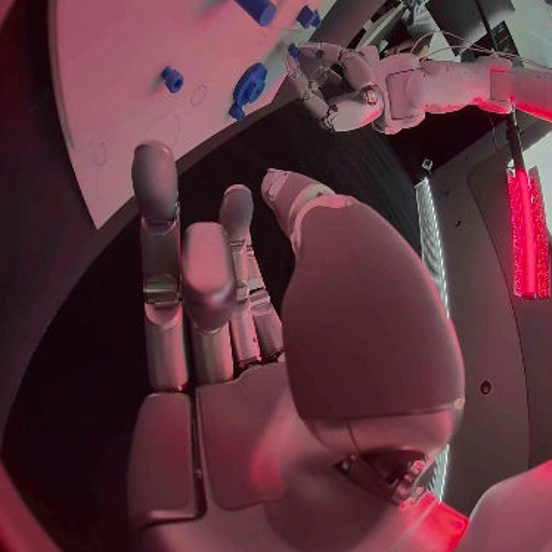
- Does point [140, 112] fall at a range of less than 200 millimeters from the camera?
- Yes
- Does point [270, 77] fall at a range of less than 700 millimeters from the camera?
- Yes
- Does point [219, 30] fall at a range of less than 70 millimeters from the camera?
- No
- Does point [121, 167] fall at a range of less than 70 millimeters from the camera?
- No
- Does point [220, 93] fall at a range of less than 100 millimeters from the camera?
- No
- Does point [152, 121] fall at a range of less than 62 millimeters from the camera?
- No
